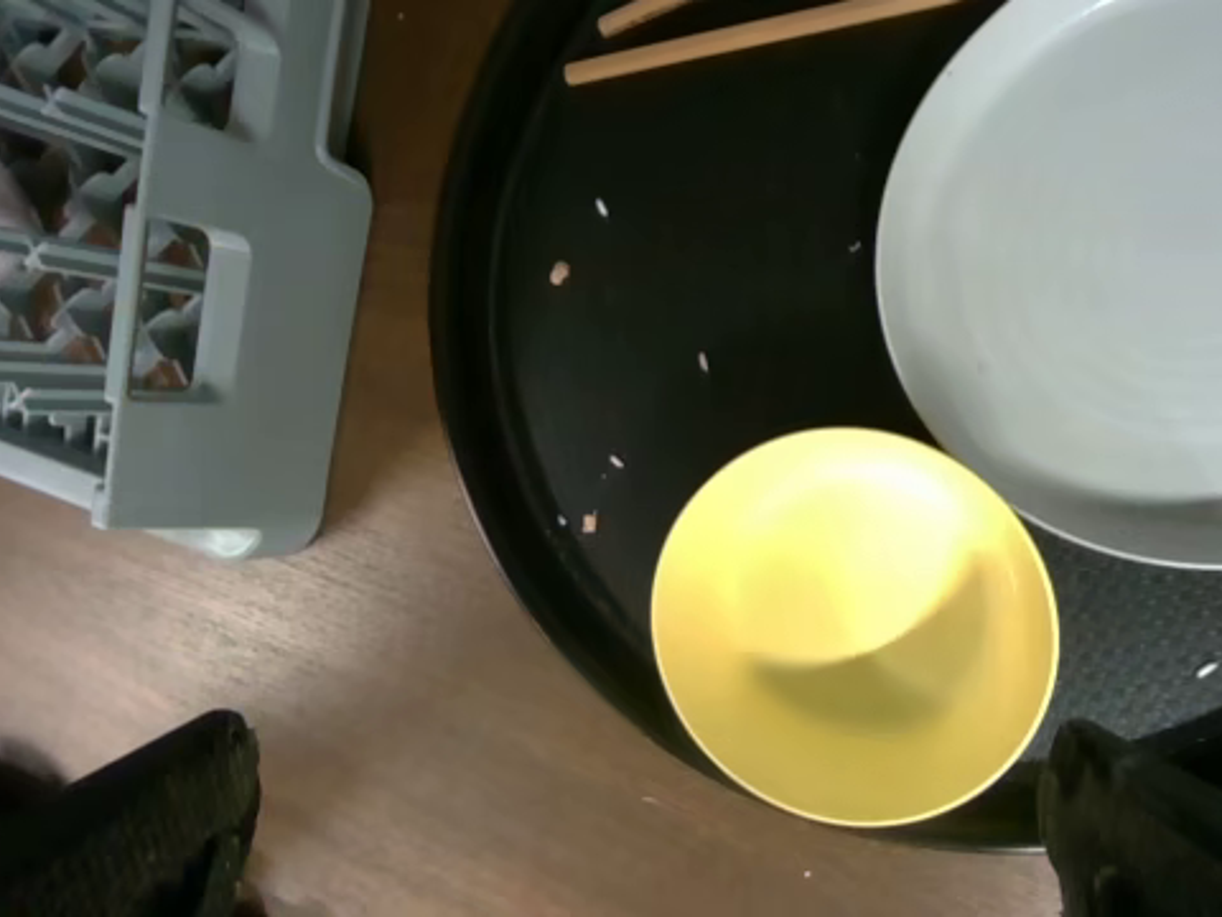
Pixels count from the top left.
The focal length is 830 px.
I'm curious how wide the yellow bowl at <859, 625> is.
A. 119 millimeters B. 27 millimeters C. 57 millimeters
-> A
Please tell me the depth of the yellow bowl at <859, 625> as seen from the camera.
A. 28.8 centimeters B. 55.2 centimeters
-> A
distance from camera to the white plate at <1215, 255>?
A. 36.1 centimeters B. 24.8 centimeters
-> B
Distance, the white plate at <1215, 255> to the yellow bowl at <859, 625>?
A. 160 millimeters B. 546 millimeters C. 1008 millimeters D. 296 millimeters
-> A
